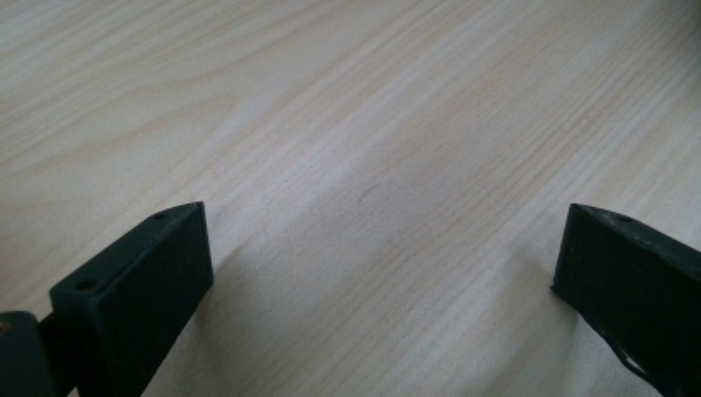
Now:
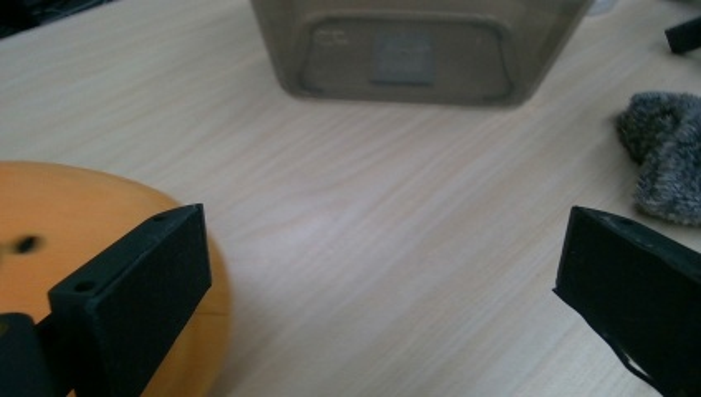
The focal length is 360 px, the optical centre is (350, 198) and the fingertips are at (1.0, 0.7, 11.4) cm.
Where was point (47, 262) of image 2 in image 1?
out of view
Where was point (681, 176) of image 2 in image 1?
out of view
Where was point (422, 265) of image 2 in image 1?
[366, 201]
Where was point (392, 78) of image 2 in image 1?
out of view
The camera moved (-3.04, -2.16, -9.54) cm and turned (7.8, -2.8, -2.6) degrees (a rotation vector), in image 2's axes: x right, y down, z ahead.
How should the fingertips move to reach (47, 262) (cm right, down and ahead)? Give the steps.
Same point in image 1: out of view, so can't triangulate
Estimated depth ~ 9.4 cm
Right of the camera = (x - centre x) * depth / focal length = (47 - 350) * 9.4 / 360 = -7.9 cm
Down from the camera = (y - centre y) * depth / focal length = (262 - 198) * 9.4 / 360 = 1.7 cm
From the fingertips = (right, down, depth) - fingertips = (-7.9, 1.7, 9.4) - (1.0, 0.7, 11.4) = (-8.9, 1.0, -2.0) cm
Is that point where the fingertips would close? no
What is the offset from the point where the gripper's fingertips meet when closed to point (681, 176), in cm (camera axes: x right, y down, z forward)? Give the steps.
Same point in image 1: out of view, so can't triangulate
Estimated depth ~ 19.3 cm
Right of the camera ~ 18.0 cm
Down from the camera ~ -1.2 cm
From the fingertips = (right, down, depth) - fingertips = (18.0, -1.2, 19.3) - (1.0, 0.7, 11.4) = (17.0, -1.9, 7.9) cm
Is that point where the fingertips would close? no
